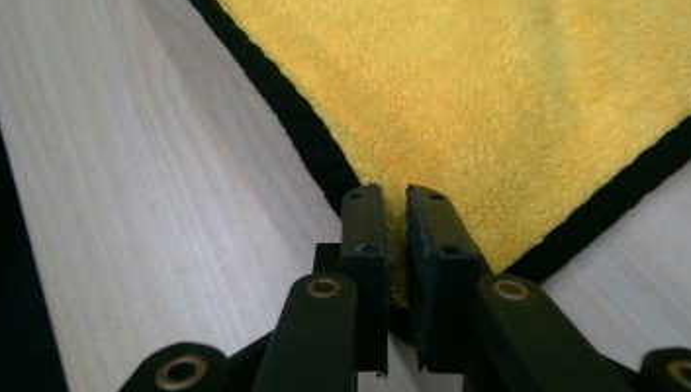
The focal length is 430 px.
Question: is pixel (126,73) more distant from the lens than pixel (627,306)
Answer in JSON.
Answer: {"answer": true}

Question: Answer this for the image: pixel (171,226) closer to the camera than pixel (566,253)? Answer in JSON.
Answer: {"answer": false}

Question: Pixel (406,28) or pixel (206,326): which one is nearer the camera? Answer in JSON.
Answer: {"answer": "pixel (206,326)"}

